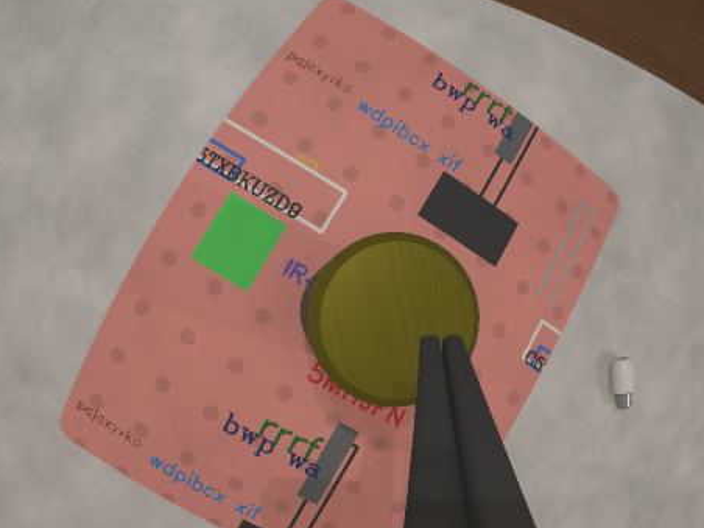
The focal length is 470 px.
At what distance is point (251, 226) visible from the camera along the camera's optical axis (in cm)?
28.3

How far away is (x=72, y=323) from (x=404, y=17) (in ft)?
1.008

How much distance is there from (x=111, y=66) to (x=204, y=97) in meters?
0.077

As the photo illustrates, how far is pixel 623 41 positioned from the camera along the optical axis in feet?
3.517

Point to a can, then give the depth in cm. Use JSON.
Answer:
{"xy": [385, 313], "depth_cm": 16.7}

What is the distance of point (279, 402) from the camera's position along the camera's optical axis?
0.278 metres

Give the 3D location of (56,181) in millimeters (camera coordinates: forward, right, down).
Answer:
(269, -198, -58)

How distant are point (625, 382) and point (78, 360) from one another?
38.1 centimetres

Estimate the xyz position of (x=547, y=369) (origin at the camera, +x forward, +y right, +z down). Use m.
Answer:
(0.306, 0.139, 0.074)

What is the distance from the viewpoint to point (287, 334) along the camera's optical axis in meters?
0.281

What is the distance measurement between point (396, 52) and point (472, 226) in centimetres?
13.4

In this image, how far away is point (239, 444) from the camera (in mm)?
272

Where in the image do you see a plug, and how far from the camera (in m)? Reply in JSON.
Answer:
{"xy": [623, 382], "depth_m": 0.295}

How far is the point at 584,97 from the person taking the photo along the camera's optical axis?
0.327m

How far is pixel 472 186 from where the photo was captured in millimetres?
305

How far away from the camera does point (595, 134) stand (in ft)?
1.068
